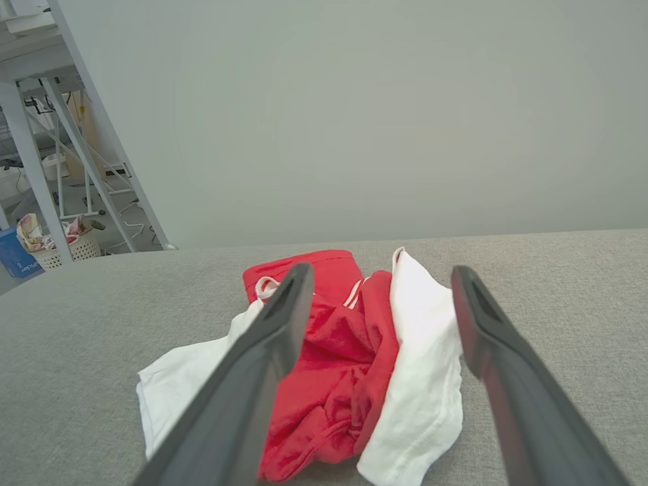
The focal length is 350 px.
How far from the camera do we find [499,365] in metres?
0.069

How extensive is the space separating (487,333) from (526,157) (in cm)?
56.4

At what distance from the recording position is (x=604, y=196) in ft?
1.683

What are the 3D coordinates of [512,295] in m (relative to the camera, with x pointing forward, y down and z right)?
(0.296, 0.048, 0.173)

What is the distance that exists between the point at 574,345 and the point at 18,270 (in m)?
2.027

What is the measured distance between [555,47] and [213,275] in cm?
56.6

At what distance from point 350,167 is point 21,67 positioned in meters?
0.935

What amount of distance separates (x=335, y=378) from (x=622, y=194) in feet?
1.922

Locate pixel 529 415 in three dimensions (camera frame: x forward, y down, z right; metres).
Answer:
(0.059, 0.032, 0.038)

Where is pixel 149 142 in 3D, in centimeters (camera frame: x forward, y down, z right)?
(77.7, -21.3, -36.7)

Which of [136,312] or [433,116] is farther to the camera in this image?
[433,116]

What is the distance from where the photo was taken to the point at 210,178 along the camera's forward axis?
771 millimetres

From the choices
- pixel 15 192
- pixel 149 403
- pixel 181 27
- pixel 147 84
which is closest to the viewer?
pixel 149 403

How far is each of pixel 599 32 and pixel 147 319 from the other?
67.7 centimetres

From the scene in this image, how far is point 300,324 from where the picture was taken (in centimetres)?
9.3

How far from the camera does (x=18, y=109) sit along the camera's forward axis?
1050 millimetres

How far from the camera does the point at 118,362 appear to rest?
336 mm

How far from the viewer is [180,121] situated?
2.375 feet

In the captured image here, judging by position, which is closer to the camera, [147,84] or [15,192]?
[147,84]

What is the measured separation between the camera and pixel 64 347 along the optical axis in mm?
381

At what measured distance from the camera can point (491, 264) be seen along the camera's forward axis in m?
0.350

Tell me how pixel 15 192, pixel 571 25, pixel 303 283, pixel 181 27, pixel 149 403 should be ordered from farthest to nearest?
pixel 15 192 → pixel 181 27 → pixel 571 25 → pixel 149 403 → pixel 303 283

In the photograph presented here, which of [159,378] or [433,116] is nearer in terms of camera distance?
[159,378]
